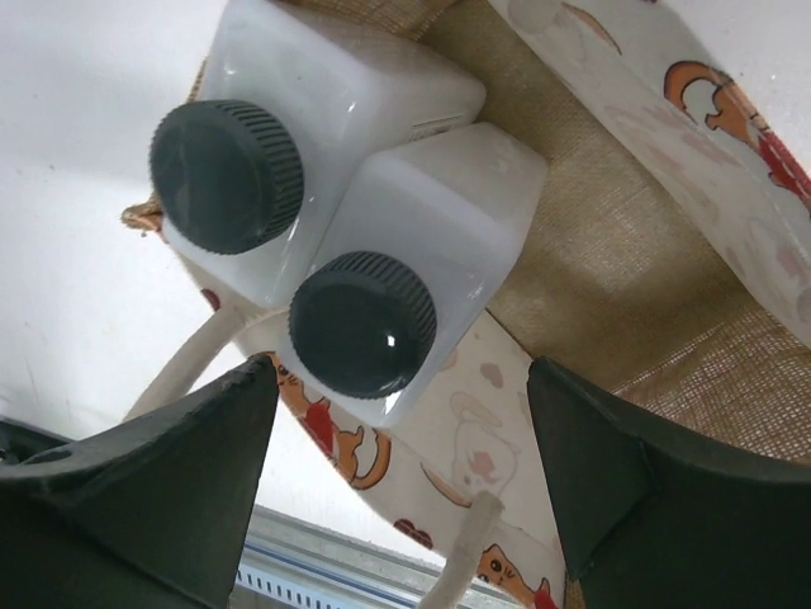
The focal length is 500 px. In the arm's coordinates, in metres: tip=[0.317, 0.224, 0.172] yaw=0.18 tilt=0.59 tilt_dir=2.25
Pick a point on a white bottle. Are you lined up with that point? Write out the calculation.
White bottle: pixel (423, 240)
Going straight down, the gripper lands at: (402, 366)
Gap right in the picture ~ 0.009 m
Gap up in the picture ~ 0.042 m
Picture right, in the arm's axes = (cos(yaw), sin(yaw)) = (cos(0.18), sin(0.18)) = (0.984, 0.179)
Picture up, in the arm's axes = (-sin(yaw), cos(yaw)) = (-0.179, 0.984)
Move = gap right * picture right + gap up * picture up = 0.009 * (0.984, 0.179) + 0.042 * (-0.179, 0.984) = (0.001, 0.043) m
Target = tip + move = (0.317, 0.224) + (0.001, 0.043) = (0.318, 0.267) m
Length of the move = sqrt(0.001**2 + 0.043**2) = 0.043 m
Lined up (within 0.02 m)? 0.043 >= 0.02, so no
